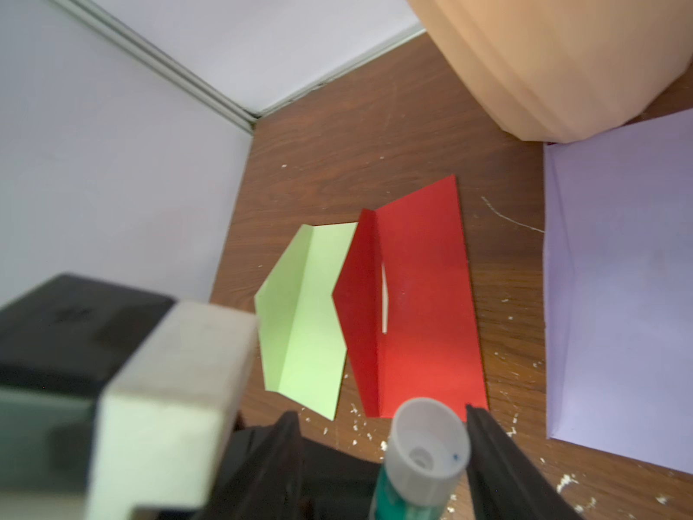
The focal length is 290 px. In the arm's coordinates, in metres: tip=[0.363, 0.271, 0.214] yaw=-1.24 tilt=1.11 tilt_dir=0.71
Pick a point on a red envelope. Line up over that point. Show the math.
Red envelope: pixel (421, 306)
Going straight down, the gripper lands at: (374, 426)
Error right in the image ≈ -0.071 m, after correcting for the viewing angle (in raw pixels, the point is right of the landing spot)
Error up in the image ≈ 0.116 m
Image right, in the arm's axes = (cos(yaw), sin(yaw)) = (cos(-1.24), sin(-1.24)) = (0.325, -0.946)
Image up, in the arm's axes = (-sin(yaw), cos(yaw)) = (0.946, 0.325)
Move = error right * image right + error up * image up = -0.071 * (0.325, -0.946) + 0.116 * (0.946, 0.325) = (0.087, 0.105) m
New position = tip + move = (0.363, 0.271) + (0.087, 0.105) = (0.450, 0.376) m
Length of the move = sqrt(0.087^2 + 0.105^2) = 0.136 m
Lined up to begin with (within 0.02 m)? 0.136 >= 0.02, so no
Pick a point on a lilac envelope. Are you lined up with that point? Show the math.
Lilac envelope: pixel (655, 293)
Going straight down, the gripper lands at: (374, 426)
Error right in the image ≈ 0.113 m
Error up in the image ≈ 0.084 m
Image right, in the arm's axes = (cos(yaw), sin(yaw)) = (cos(-1.24), sin(-1.24)) = (0.325, -0.946)
Image up, in the arm's axes = (-sin(yaw), cos(yaw)) = (0.946, 0.325)
Move = error right * image right + error up * image up = 0.113 * (0.325, -0.946) + 0.084 * (0.946, 0.325) = (0.116, -0.080) m
New position = tip + move = (0.363, 0.271) + (0.116, -0.080) = (0.479, 0.191) m
Length of the move = sqrt(0.116^2 + (-0.080)^2) = 0.141 m
Lined up (within 0.02 m)? 0.141 >= 0.02, so no
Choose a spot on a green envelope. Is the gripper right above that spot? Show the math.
Green envelope: pixel (300, 328)
Going straight down, the gripper lands at: (374, 426)
Error right in the image ≈ -0.265 m
Error up in the image ≈ 0.127 m
Image right, in the arm's axes = (cos(yaw), sin(yaw)) = (cos(-1.24), sin(-1.24)) = (0.325, -0.946)
Image up, in the arm's axes = (-sin(yaw), cos(yaw)) = (0.946, 0.325)
Move = error right * image right + error up * image up = -0.265 * (0.325, -0.946) + 0.127 * (0.946, 0.325) = (0.034, 0.292) m
New position = tip + move = (0.363, 0.271) + (0.034, 0.292) = (0.397, 0.563) m
Length of the move = sqrt(0.034^2 + 0.292^2) = 0.294 m
Lined up (within 0.02 m)? 0.294 >= 0.02, so no
